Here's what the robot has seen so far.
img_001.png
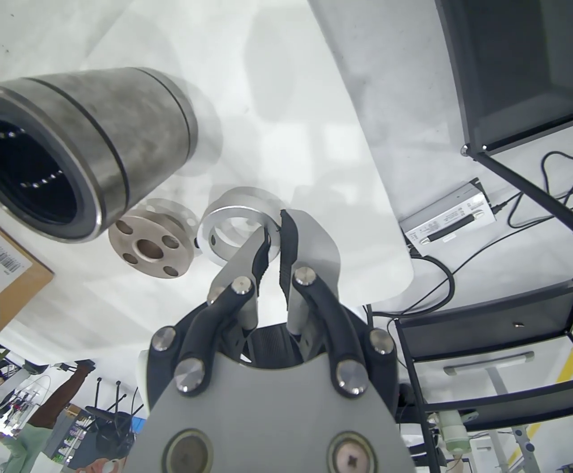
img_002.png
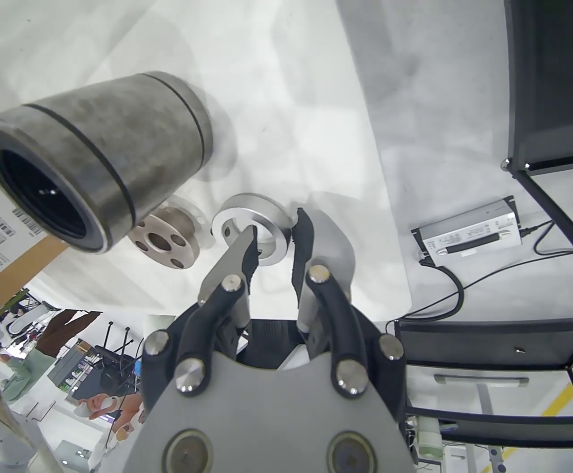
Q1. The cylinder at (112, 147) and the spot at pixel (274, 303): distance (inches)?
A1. About 6.9 in.

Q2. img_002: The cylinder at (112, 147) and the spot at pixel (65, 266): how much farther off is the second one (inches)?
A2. About 10.7 in.

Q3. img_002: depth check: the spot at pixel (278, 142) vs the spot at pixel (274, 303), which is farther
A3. The spot at pixel (274, 303).

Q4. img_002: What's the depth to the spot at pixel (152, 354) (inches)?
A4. About 2.6 in.

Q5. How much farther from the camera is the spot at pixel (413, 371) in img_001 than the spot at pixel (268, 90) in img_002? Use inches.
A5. 34.1 in.

